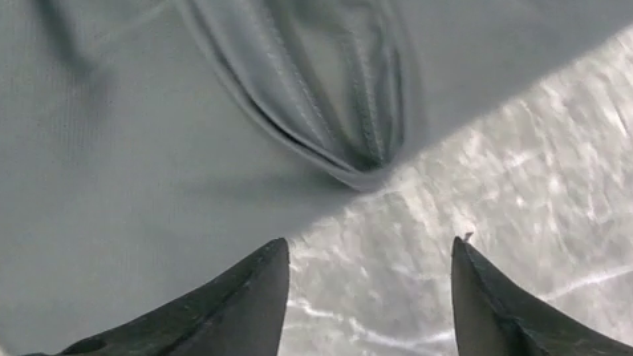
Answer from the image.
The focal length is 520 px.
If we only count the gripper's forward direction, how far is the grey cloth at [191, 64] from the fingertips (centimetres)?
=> 8.1
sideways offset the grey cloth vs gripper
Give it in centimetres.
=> left by 6.9
